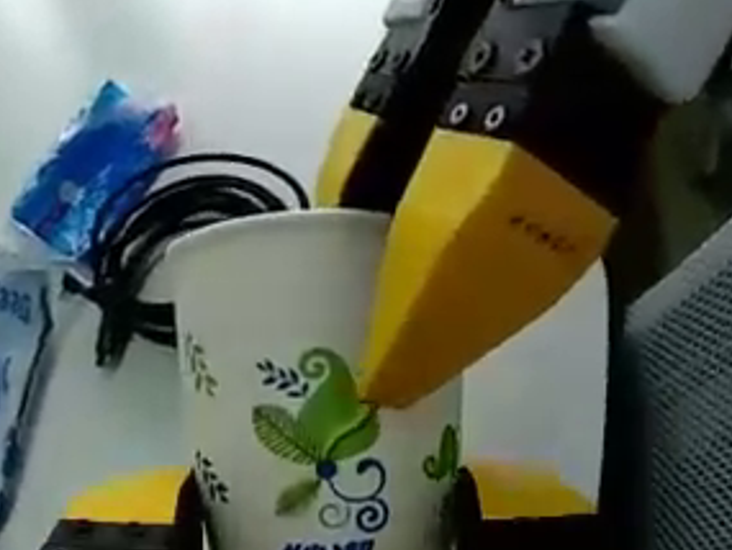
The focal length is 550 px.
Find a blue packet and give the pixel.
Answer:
[96, 163]

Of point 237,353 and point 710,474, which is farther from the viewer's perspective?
point 710,474

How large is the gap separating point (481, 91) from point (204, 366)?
7.0 cm

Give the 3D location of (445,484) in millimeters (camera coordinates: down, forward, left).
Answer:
(41, 100, -16)

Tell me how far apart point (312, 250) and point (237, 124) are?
263mm

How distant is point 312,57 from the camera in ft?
1.190

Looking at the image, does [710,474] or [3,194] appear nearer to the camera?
[710,474]

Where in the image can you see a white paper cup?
[309,471]

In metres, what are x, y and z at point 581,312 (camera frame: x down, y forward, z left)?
(0.017, 0.220, -0.093)

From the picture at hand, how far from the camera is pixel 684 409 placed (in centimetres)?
17.6

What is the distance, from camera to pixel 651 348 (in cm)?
19.8

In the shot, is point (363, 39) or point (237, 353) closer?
point (237, 353)

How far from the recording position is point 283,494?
9.0cm

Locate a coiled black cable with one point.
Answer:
[173,214]

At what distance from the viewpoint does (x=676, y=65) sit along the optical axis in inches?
2.45

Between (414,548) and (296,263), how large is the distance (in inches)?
2.25

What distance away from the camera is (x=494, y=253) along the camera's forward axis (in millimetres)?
74

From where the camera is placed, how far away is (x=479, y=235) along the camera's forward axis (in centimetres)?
7.2

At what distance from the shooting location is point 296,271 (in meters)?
0.094

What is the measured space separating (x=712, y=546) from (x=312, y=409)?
159mm
